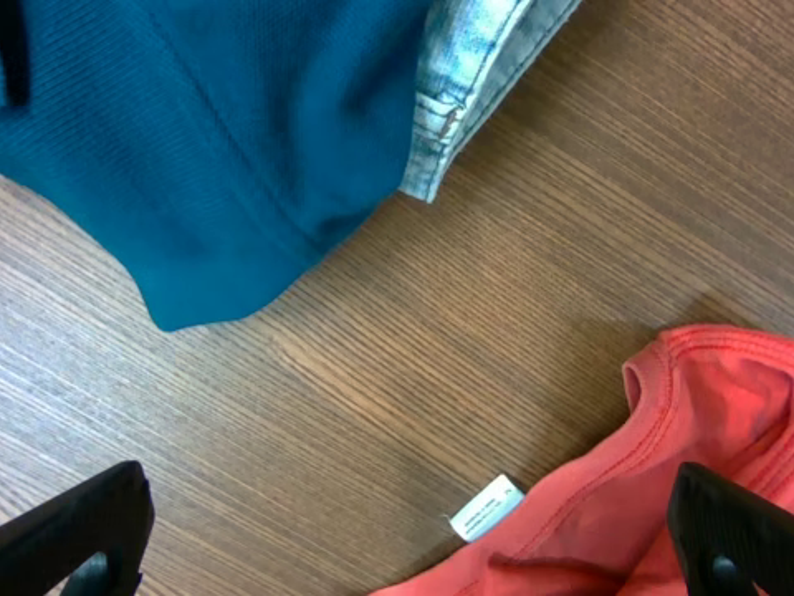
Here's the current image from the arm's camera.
camera frame (x right, y down, z forward): where is the white label relative to the fingertip point, in cm? (3.9, 5.3, 14.0)
